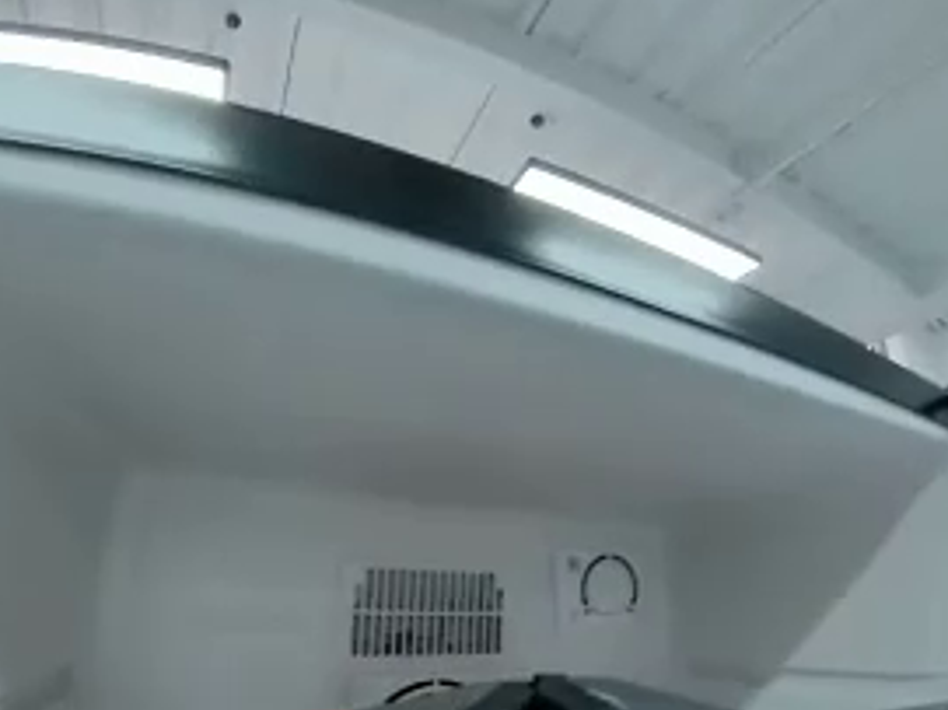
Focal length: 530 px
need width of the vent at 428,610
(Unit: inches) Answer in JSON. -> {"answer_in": 2.0}
